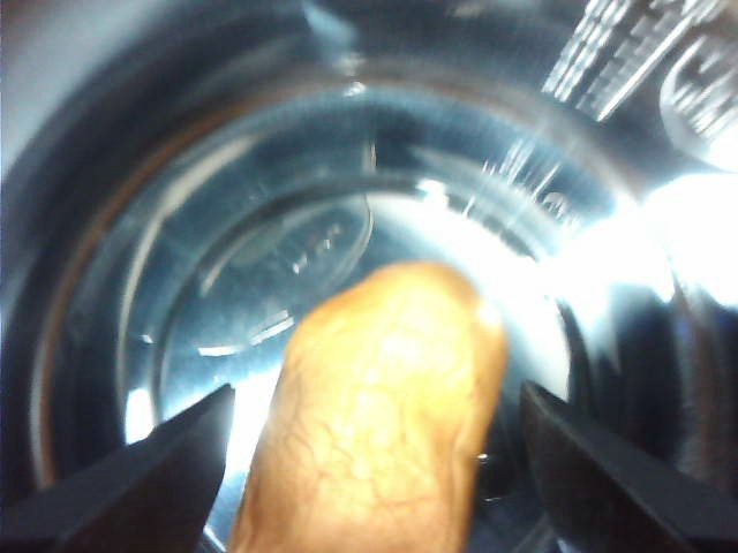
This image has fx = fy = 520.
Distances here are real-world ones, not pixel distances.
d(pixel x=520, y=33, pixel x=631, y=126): 34 mm
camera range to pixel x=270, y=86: 150 mm
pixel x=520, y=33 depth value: 123 mm
